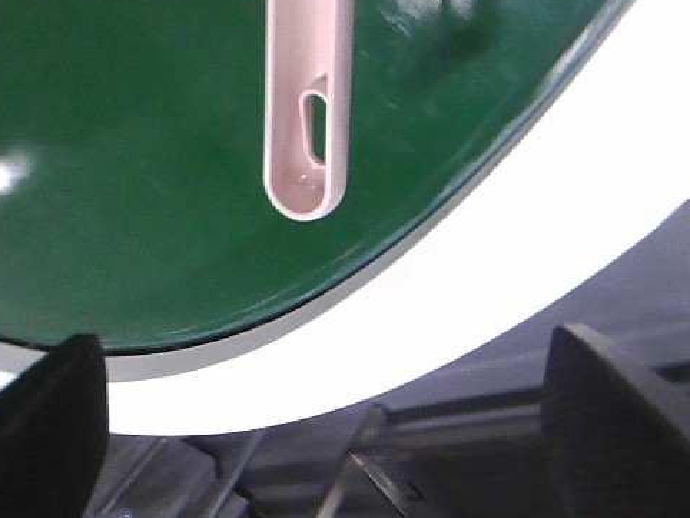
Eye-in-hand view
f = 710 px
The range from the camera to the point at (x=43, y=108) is 470 millimeters.
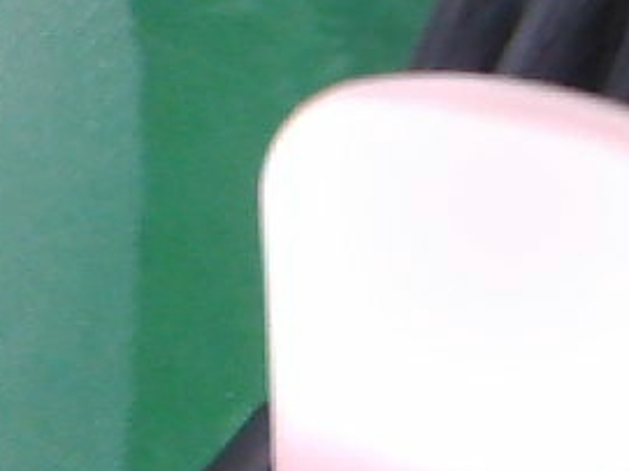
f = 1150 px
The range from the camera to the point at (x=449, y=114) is 85 millimeters.
